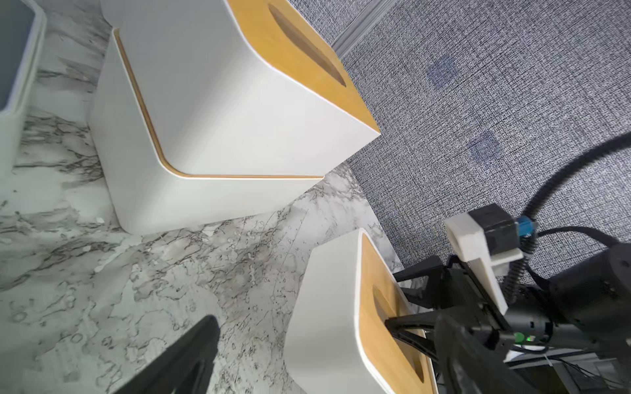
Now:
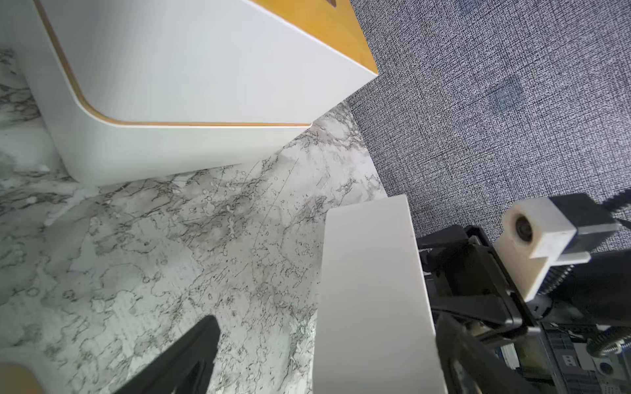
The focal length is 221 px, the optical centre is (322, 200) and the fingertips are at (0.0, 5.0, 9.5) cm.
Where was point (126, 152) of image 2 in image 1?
[177, 201]
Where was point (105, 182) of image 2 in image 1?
[148, 231]
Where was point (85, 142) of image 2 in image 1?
[150, 192]
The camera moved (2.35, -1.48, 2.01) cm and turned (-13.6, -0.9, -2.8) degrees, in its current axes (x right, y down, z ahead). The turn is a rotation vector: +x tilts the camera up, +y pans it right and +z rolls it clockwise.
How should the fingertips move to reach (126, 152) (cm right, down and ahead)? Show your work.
In image 1: (177, 201)
Lens distortion: small
With the camera's turn undone = (177, 201) rotated by (13.6, 0.9, 2.8) degrees = (179, 141)
Disparity in x = 179 - 126 = 53 px
Pixels from centre = 179 - 322 = -143 px
Depth = (focal length · move right - pixels from centre · move ahead) / disparity = (221 · 2.35 - (-143) · 2.01) / 53 = (519.35 - (-287.43)) / 53 = 806.78 / 53 = 15.2 cm
Right of the camera ≈ -13.6 cm
Down from the camera ≈ -3.2 cm
Offset = (right, down, depth) - fingertips = (-13.6, -3.2, 15.2) - (0.0, 5.0, 9.5) = (-13.6, -8.2, 5.7) cm
Is that point where the fingertips would close? no
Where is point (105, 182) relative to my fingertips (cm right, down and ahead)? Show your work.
In image 1: (148, 231)
Lens distortion: small
With the camera's turn undone = (148, 231) rotated by (13.6, 0.9, 2.8) degrees = (154, 170)
Disparity in x = 154 - 105 = 49 px
Pixels from centre = 154 - 322 = -168 px
Depth = (focal length · move right - pixels from centre · move ahead) / disparity = (221 · 2.35 - (-168) · 2.01) / 49 = (519.35 - (-337.68)) / 49 = 857.03 / 49 = 17.5 cm
Right of the camera = (x - centre x) · depth / focal length = (105 - 322) · 17.5 / 221 = -17.2 cm
Down from the camera = (y - centre y) · depth / focal length = (182 - 200) · 17.5 / 221 = -1.4 cm
Offset = (right, down, depth) - fingertips = (-17.2, -1.4, 17.5) - (0.0, 5.0, 9.5) = (-17.2, -6.4, 8.0) cm
Is that point where the fingertips would close? no
